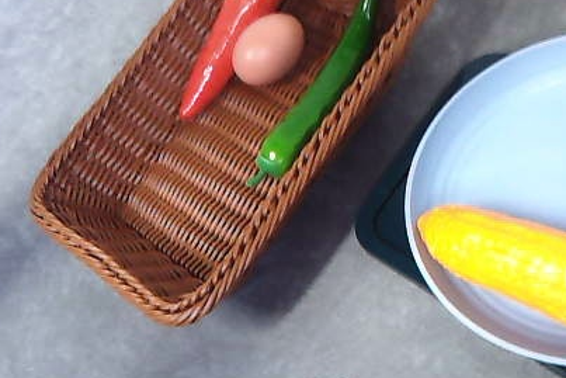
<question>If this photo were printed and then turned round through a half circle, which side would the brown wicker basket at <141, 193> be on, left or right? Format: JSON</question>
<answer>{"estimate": "right"}</answer>
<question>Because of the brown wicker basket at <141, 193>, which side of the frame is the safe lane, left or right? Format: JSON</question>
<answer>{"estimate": "right"}</answer>
